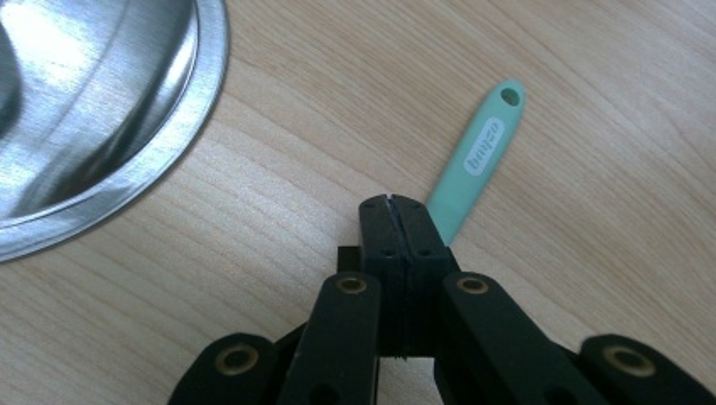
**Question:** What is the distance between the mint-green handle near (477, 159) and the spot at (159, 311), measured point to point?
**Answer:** 10.7 cm

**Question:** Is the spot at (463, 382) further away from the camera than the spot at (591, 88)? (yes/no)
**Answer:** No

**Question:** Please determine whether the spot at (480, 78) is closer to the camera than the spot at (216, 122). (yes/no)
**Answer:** No

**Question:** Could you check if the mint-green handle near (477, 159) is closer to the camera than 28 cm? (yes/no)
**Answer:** Yes

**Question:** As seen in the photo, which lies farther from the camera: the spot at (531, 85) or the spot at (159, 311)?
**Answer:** The spot at (531, 85)

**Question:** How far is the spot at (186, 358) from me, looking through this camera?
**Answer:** 10.0 cm

